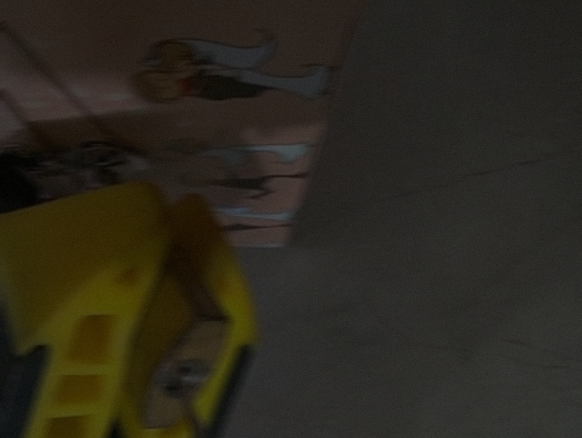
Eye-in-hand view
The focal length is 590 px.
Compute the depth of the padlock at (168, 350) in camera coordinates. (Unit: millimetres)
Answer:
107 mm
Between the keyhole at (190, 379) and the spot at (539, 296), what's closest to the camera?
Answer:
the keyhole at (190, 379)
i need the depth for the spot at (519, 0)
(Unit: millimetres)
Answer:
181 mm
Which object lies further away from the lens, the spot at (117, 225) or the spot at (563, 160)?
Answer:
the spot at (563, 160)
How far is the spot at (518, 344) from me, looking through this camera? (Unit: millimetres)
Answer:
160 mm
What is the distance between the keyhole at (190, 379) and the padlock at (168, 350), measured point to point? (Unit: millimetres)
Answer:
12 mm
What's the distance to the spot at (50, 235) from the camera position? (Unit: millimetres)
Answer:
111 mm
